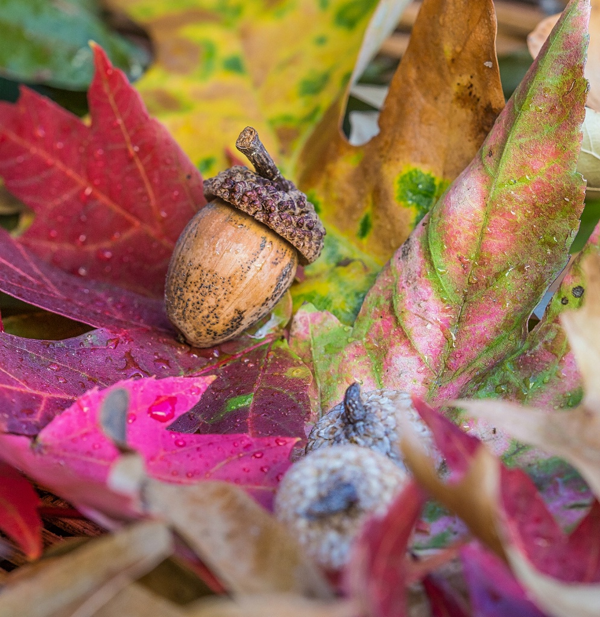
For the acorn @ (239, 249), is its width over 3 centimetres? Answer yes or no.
no
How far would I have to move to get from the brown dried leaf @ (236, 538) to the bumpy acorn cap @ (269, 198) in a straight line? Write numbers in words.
four centimetres
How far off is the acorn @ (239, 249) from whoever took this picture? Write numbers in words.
ten centimetres
